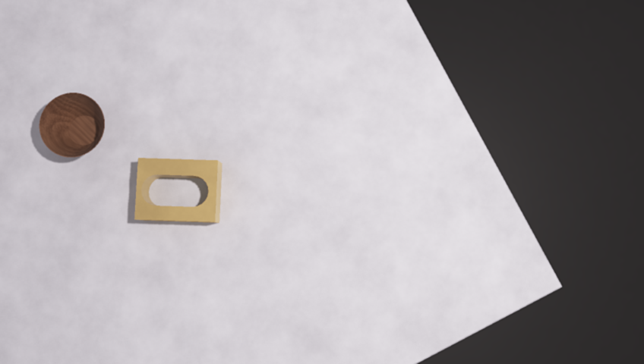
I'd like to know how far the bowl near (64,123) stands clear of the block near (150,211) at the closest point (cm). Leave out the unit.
5.2
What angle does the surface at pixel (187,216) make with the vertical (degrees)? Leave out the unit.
90
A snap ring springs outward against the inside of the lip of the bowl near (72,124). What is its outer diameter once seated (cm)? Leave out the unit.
8.4
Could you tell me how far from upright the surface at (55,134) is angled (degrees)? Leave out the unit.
27
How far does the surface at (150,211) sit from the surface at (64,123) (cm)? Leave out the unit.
17.7
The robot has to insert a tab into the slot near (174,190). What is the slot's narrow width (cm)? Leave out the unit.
4.1
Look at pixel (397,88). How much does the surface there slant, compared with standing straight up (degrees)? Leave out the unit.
90
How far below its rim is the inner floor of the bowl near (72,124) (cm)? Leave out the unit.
4.3
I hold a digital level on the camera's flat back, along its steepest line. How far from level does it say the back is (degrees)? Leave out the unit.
5
